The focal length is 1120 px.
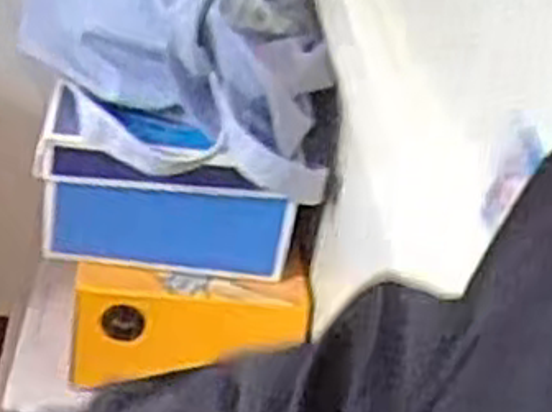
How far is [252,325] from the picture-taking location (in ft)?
2.744

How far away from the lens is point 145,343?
0.834 meters

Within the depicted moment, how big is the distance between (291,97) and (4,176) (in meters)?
0.413

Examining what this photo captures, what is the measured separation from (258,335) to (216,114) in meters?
0.171

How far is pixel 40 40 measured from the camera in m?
0.840

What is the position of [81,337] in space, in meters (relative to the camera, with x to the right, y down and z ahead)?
(-0.146, 0.098, 0.829)

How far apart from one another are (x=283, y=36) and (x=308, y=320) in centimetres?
21.4

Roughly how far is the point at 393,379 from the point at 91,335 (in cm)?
61.0

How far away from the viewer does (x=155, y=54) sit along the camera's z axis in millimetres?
805

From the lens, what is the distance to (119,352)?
836 millimetres

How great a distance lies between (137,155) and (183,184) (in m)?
0.042

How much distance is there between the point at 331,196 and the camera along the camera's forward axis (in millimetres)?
794

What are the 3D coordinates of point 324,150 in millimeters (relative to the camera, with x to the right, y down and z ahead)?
(34, -40, 805)

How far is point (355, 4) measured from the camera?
915 mm

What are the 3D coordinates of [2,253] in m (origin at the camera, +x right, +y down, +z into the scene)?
(-0.288, 0.050, 1.160)

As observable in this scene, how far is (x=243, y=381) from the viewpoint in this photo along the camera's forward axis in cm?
27.0

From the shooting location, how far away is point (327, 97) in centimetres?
80.5

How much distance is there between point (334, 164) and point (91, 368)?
240 mm
